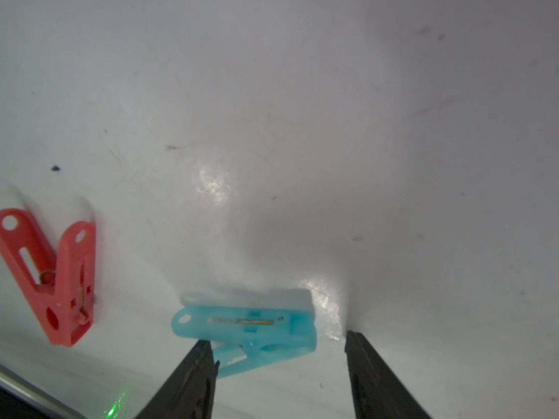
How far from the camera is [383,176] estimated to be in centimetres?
7.3

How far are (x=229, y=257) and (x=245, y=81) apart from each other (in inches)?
2.19

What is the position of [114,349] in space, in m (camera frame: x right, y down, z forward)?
(-0.081, 0.064, 0.112)

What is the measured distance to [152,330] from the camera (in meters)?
0.105

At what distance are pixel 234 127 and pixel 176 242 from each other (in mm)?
46

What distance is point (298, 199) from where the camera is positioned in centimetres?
7.7

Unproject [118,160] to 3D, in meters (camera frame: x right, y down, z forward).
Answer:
(-0.053, -0.015, 0.076)

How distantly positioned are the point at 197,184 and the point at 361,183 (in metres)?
0.053

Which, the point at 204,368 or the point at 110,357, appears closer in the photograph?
the point at 204,368

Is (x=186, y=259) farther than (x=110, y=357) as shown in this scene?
No

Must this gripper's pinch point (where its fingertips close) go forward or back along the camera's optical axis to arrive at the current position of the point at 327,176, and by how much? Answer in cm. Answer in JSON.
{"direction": "back", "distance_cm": 2.1}

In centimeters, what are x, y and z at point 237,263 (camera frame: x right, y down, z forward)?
(-1.6, 1.9, 8.8)

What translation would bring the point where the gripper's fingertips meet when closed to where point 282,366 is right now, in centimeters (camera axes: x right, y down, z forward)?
(0.4, 1.7, 1.3)

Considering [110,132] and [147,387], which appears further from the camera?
[147,387]

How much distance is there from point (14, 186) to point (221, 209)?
0.254 ft

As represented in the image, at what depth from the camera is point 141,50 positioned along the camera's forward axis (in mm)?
63

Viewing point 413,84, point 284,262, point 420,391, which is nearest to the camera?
point 413,84

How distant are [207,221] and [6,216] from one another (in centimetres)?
7.2

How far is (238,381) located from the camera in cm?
11.5

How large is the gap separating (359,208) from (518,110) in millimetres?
46

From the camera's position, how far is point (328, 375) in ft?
0.355

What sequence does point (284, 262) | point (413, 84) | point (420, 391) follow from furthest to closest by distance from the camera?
point (420, 391)
point (284, 262)
point (413, 84)

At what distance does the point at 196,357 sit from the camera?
0.251 feet

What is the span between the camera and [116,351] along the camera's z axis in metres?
0.112

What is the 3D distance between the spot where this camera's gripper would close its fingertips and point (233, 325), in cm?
1.7

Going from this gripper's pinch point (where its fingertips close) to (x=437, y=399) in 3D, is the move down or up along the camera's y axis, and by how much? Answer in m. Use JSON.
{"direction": "down", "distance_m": 0.031}

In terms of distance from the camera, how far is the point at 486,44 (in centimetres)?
5.9
